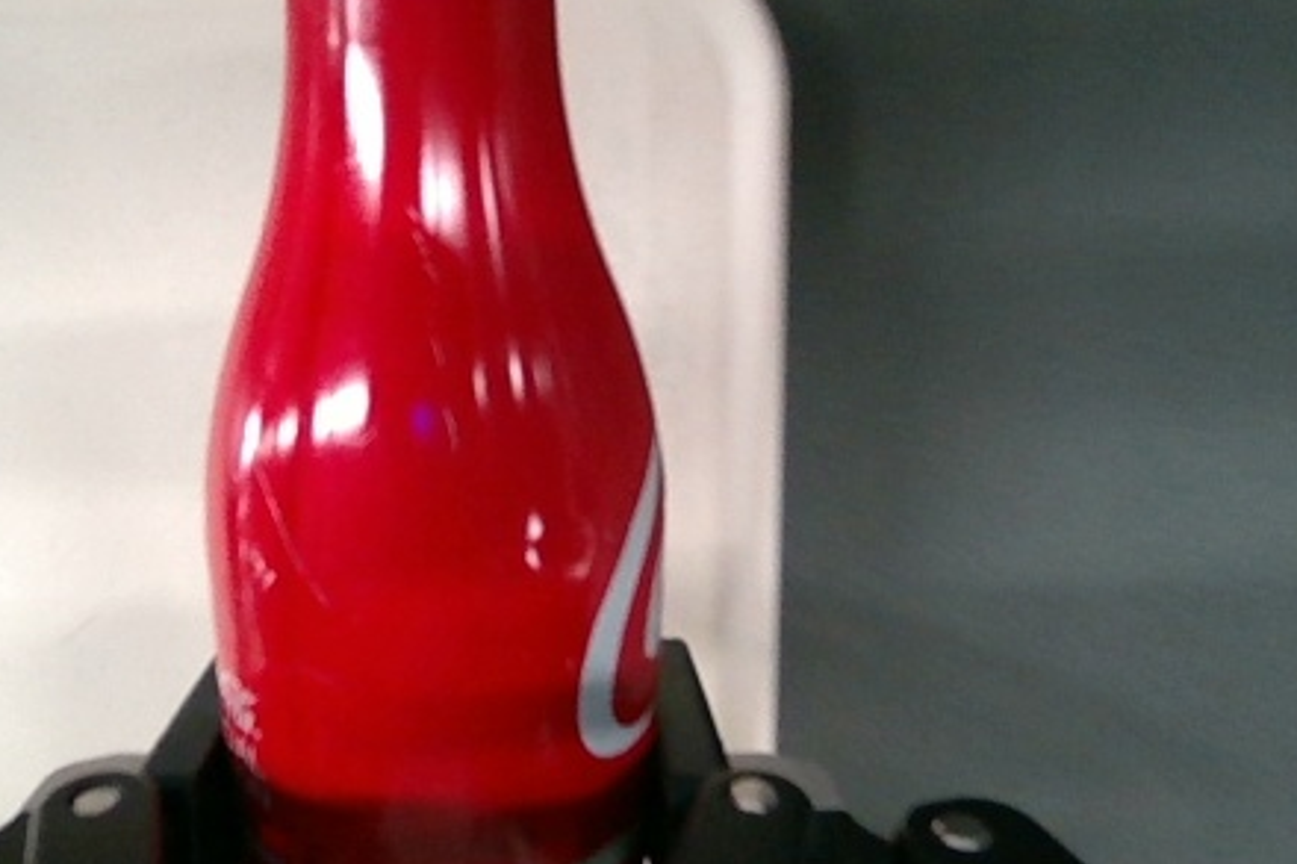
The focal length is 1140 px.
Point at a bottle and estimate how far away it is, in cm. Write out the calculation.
Location: (434, 464)
Edge pixels: (228, 355), (638, 355)
Size in the image = 638 − 228 = 410 px
True size ≈ 4.0 cm
Depth = focal length × true size ÷ size in the image = 1140 × 4.0 ÷ 410 = 11.1 cm
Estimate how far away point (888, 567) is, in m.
0.22
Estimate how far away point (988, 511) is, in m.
0.21
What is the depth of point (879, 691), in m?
0.22
